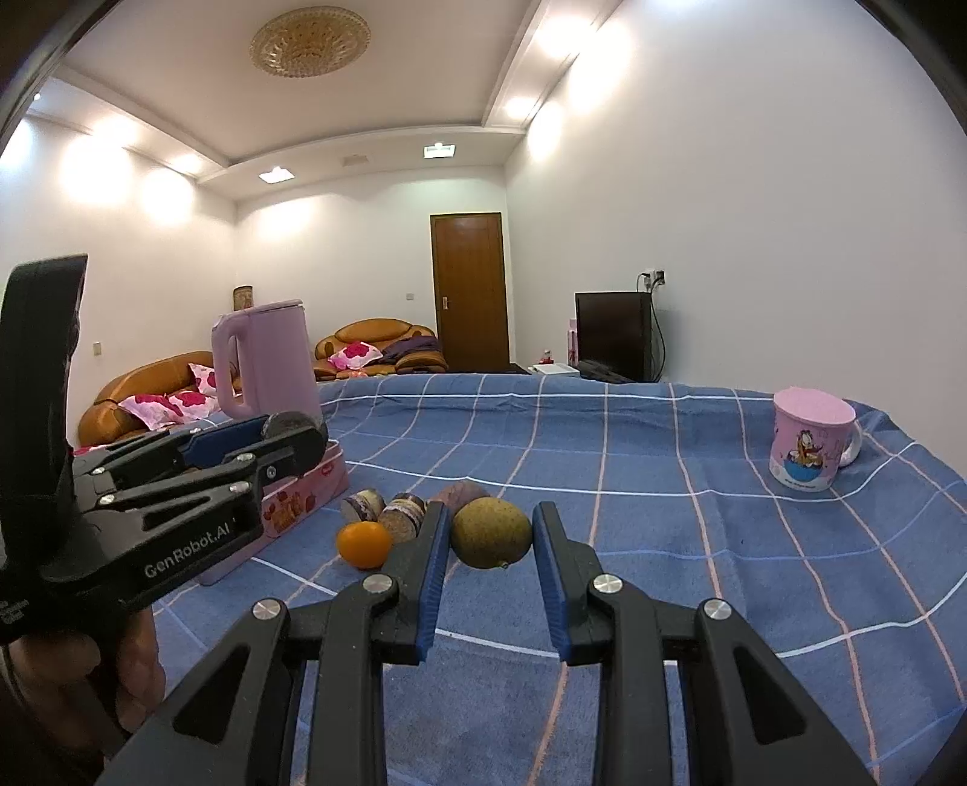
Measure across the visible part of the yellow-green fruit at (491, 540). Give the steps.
Physical span: about 2.3 cm
Edge pixels: (491, 497), (491, 568)
Apparent span = 568 - 497 = 71 px
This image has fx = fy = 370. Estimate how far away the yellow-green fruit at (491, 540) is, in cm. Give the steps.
Depth = focal length * physical span / apparent span = 370 * 2.3 / 71 = 12.0 cm
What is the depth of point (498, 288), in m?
4.466
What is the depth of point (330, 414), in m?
0.611
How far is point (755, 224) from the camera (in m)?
0.892
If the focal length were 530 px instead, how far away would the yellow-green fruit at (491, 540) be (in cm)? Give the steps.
Depth = focal length * physical span / apparent span = 530 * 2.3 / 71 = 17.2 cm
